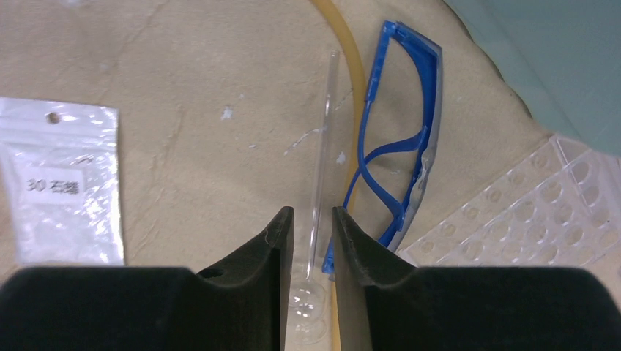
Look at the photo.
Prompt: How far is point 162,203 from where the picture was taken? I need it in m. Number only.
Response: 0.187

Prompt: Which is further off, point 494,134 or point 99,52?
Response: point 494,134

Prompt: Guess how far point 173,224 is from the lens. I need it in m. Number only.
Response: 0.191

Prompt: Which is the closer of the two, point 140,231 or point 89,28?
Response: point 89,28

Prompt: What distance is there between point 80,184 and point 494,134? I need it in m. Number only.
Response: 0.250

Prompt: So is point 80,184 further from the camera than 0.3 m, would you say?
Response: No

